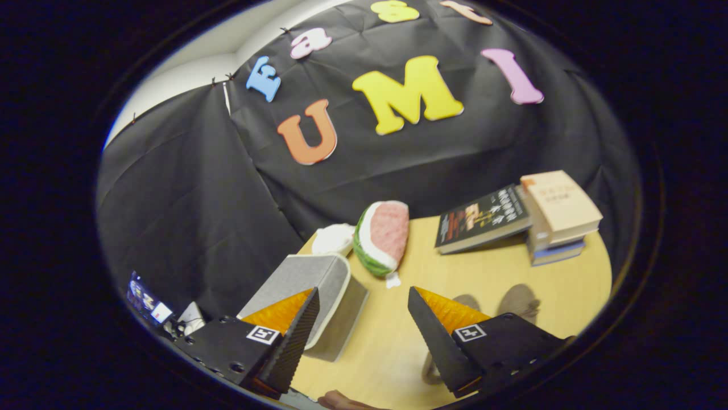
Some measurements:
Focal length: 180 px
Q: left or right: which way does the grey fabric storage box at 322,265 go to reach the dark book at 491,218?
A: Right.
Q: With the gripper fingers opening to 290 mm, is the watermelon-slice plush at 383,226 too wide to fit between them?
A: No.
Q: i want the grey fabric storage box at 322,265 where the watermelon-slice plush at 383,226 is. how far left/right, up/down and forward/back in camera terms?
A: Right: 138 mm; up: 82 mm; forward: 135 mm.
